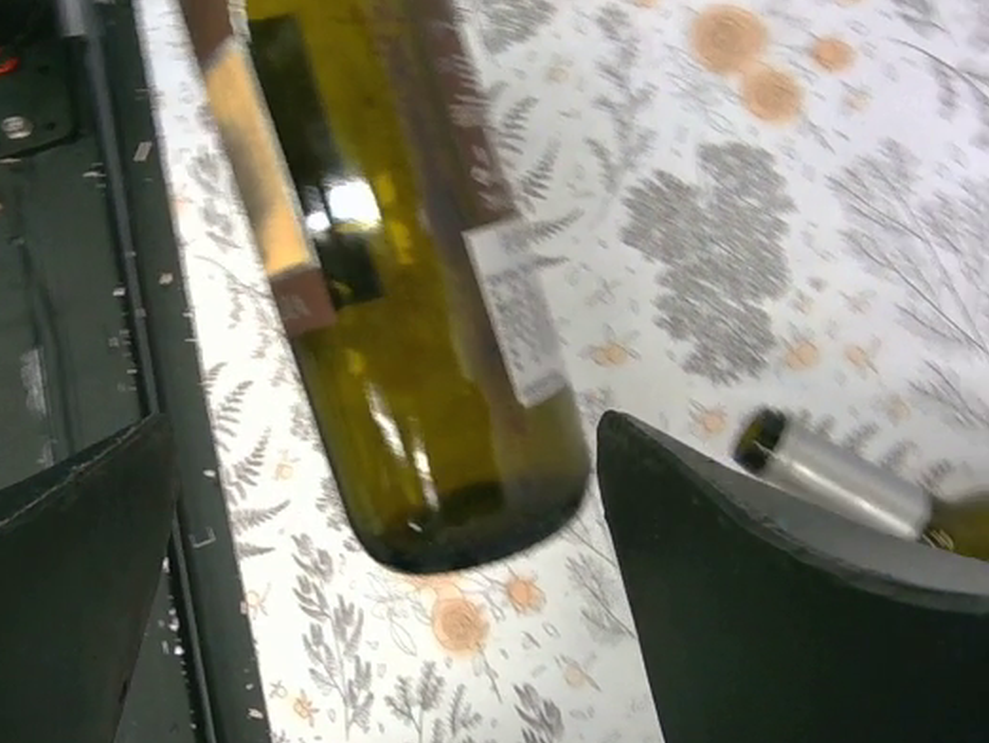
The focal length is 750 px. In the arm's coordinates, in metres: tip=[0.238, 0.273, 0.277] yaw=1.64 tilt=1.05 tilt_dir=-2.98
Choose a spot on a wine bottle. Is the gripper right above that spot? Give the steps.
Wine bottle: at (349, 110)
Going straight down, the gripper lands at: (408, 441)
Error right in the image ≈ -0.011 m
Error up in the image ≈ 0.079 m
Image right, in the arm's axes = (cos(yaw), sin(yaw)) = (cos(1.64), sin(1.64)) = (-0.069, 0.998)
Image up, in the arm's axes = (-sin(yaw), cos(yaw)) = (-0.998, -0.069)
Move = error right × image right + error up × image up = -0.011 × (-0.069, 0.998) + 0.079 × (-0.998, -0.069) = (-0.078, -0.016) m
Target = tip + move = (0.238, 0.273) + (-0.078, -0.016) = (0.160, 0.257) m
Distance to move = √((-0.078)² + (-0.016)²) = 0.080 m
Lined up (within 0.02 m)? 0.080 ≥ 0.02, so no
